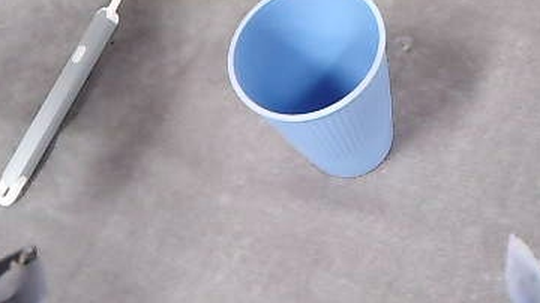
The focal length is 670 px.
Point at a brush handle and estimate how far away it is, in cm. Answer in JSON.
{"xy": [51, 114], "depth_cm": 49.5}
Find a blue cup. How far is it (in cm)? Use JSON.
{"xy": [308, 51], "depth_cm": 39.9}
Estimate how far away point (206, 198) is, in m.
0.44
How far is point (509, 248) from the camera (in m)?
0.37
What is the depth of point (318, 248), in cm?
40.5
